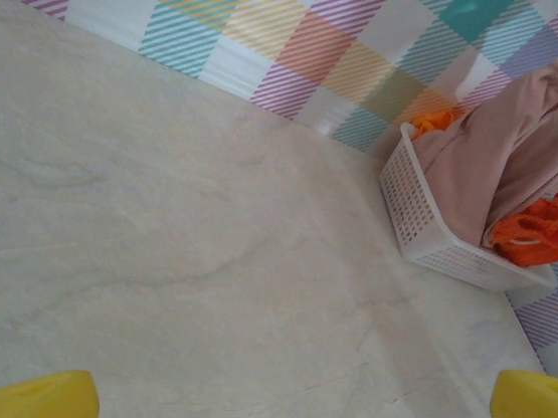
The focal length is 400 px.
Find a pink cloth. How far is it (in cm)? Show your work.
Position in the image: (499, 158)
Opposite edges: (478, 107), (553, 184)
Apparent size = sqrt((553 - 478)**2 + (184 - 107)**2) = 107 px
Physical size ~ 15.0 cm
Distance from the camera = focal length * physical size / apparent size = 400 * 15.0 / 107 = 56.1 cm
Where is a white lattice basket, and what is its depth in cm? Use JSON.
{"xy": [429, 245], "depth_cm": 58.6}
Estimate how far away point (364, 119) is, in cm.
70.7
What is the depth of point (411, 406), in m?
0.470
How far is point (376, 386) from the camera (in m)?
0.454
